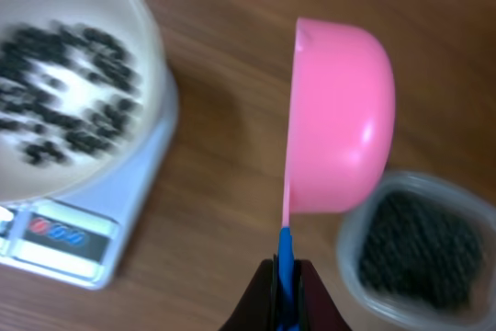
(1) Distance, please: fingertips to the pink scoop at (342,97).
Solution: I estimate 2.3 inches.
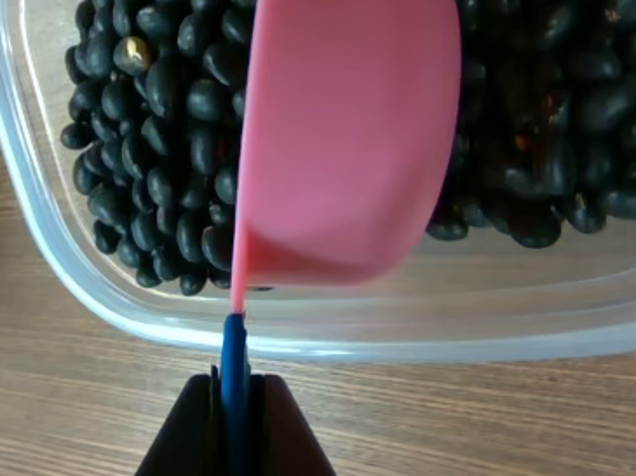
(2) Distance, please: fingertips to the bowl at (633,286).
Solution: I estimate 2.6 inches.
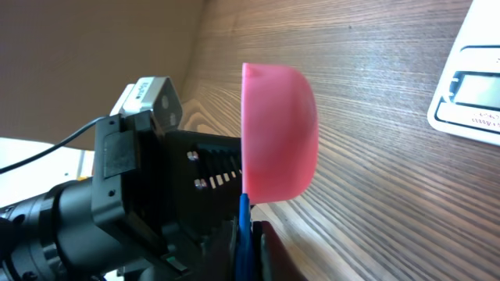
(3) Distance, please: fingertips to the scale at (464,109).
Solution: I estimate 7.3 inches.
